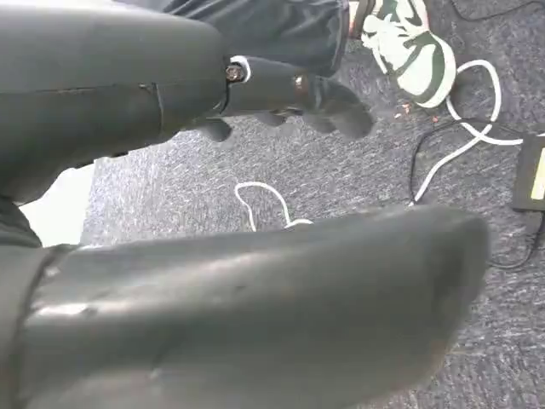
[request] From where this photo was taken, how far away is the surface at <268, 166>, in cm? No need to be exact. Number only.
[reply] 84
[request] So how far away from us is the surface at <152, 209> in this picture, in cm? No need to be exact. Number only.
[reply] 113
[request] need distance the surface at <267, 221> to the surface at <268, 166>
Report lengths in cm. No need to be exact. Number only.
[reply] 13
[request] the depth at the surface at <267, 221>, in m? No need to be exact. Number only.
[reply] 0.80
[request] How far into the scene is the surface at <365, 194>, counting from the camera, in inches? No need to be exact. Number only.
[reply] 26
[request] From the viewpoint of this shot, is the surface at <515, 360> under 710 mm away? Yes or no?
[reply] Yes
